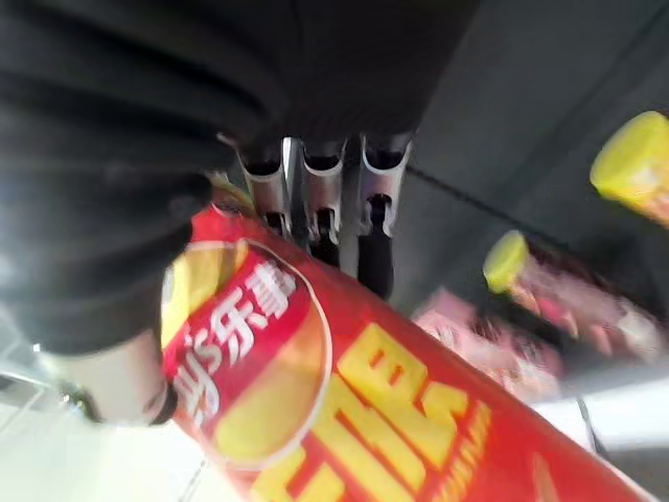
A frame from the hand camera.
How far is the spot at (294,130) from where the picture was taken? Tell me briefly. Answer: 7.5 cm, roughly.
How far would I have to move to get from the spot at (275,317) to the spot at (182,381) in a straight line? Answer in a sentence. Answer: It's about 3.1 cm.
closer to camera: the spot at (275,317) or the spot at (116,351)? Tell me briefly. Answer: Looks like the spot at (116,351).
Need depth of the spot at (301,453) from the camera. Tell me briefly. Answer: About 7.7 cm from the camera.
